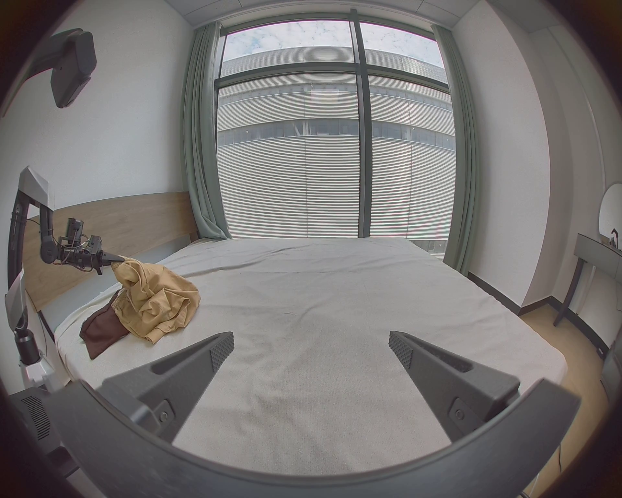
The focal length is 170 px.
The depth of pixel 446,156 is 47.1 inches.
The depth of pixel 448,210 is 52.8 inches.
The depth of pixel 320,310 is 20.7 inches.
